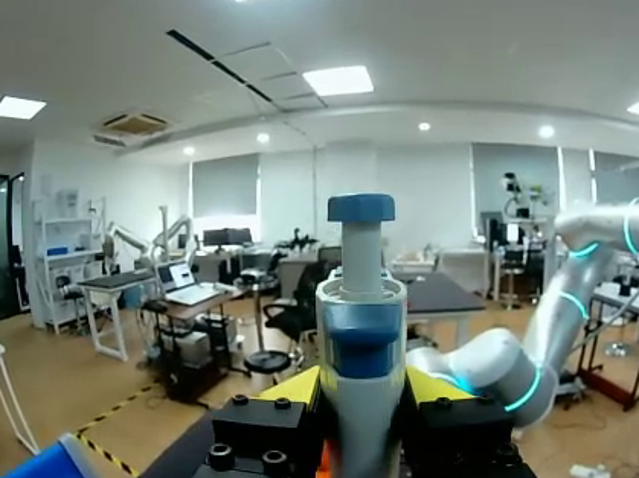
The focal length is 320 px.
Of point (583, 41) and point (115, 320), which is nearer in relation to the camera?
point (583, 41)

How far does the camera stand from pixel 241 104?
3.468 m

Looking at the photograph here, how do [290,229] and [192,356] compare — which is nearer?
[192,356]

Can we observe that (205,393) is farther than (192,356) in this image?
No

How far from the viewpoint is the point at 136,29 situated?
5.345ft

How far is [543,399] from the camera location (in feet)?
1.178

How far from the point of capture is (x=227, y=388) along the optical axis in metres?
2.238

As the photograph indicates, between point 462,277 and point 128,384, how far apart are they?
4649 millimetres

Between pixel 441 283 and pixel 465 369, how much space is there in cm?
202.4

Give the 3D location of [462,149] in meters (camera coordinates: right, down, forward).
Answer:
(2.296, -1.480, 4.771)

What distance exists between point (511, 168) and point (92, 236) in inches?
264.50

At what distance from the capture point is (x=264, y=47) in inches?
87.42

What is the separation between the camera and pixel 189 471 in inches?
20.24

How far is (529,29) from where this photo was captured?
1.583 metres

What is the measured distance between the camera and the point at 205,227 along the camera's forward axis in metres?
5.962

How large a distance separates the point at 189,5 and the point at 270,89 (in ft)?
5.259

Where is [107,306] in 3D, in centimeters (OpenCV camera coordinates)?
(-313.9, 94.2, 393.7)
